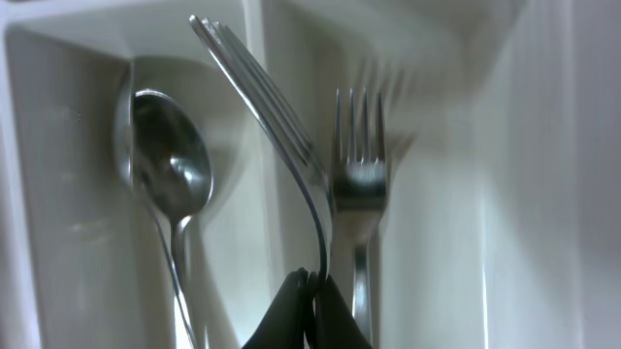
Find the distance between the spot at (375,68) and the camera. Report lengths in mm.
The estimated depth of the spot at (375,68) from the camera is 153 mm.
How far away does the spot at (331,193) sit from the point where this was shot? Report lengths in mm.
The camera's distance to the spot at (331,193) comes out to 154 mm.
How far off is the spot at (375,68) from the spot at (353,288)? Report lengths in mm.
The real-world distance between the spot at (353,288) and the spot at (375,68) is approximately 109 mm.
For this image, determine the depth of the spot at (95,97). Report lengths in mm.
In camera coordinates, the spot at (95,97) has a depth of 157 mm.
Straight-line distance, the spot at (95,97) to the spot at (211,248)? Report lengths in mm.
Straight-line distance, the spot at (95,97) to the spot at (211,248): 96 mm.
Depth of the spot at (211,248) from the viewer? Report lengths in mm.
The camera's distance to the spot at (211,248) comes out to 163 mm.
